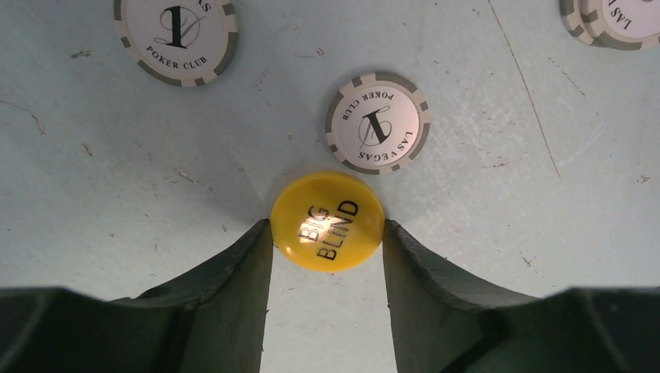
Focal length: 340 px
How far is pixel (296, 134) from me, looking through this camera?
1: 0.132 meters 2: 0.551 meters 3: 0.270 meters
Answer: 1
What's the as-the-crow-flies distance from pixel (632, 186) to pixel (301, 282)?
1: 0.238 meters 2: 0.155 meters
Answer: 2
Work out how far pixel (219, 248) is from the camera's viewpoint.
1: 0.290 meters 2: 0.158 meters
Answer: 2
Range to pixel (277, 40)?
1: 0.061 meters 2: 0.221 meters 3: 0.032 meters 4: 0.116 meters
Answer: 4
